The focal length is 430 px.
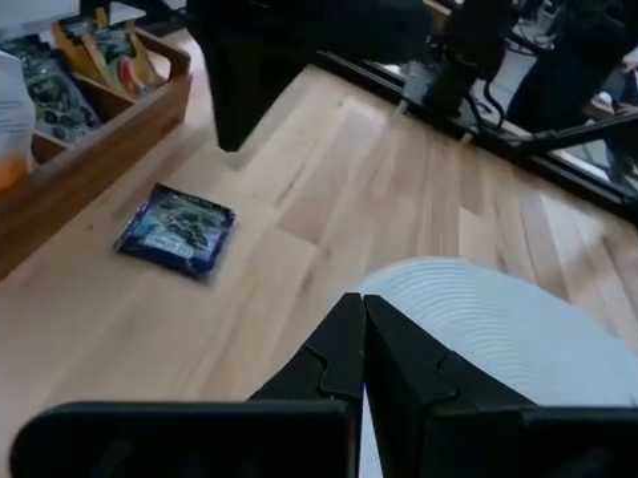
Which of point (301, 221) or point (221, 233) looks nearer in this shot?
point (221, 233)

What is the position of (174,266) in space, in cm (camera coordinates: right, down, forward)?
(-9.6, 1.8, 28.9)

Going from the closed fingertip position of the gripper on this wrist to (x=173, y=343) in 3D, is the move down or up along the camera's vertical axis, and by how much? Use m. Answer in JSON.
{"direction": "down", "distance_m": 0.040}

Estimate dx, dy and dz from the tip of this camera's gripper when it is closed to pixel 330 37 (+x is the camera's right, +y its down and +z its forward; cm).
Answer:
(-0.8, -10.4, 7.0)

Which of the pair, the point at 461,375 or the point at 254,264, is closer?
the point at 461,375

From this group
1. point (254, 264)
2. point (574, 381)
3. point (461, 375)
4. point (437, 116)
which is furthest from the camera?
point (437, 116)

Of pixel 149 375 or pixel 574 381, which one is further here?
pixel 574 381

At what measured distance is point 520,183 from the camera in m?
0.609

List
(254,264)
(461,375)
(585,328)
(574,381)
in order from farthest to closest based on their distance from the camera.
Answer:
(585,328), (574,381), (254,264), (461,375)

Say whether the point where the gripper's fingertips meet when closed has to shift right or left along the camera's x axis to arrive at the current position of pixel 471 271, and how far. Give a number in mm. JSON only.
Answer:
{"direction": "right", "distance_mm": 132}

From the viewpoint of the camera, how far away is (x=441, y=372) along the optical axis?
66 millimetres

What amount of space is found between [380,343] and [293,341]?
0.206 meters

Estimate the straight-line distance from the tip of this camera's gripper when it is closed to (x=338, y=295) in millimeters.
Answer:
216

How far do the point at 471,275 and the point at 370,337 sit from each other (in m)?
0.342

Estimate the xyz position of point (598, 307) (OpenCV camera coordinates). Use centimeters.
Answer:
(29.8, 7.3, 44.7)

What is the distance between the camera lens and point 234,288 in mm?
294

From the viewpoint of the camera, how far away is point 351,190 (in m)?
0.434

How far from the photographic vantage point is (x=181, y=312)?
0.873 ft

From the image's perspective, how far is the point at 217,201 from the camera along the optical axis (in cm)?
35.0

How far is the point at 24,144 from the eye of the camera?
0.788ft

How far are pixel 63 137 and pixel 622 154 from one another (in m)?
3.544

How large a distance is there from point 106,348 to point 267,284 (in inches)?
4.34

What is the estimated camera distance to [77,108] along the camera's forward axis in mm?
303

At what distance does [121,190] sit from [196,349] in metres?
0.143

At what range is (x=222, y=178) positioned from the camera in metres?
0.374

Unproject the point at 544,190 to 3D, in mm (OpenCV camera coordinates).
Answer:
(331, -71, 622)

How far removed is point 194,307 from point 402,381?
0.225 meters
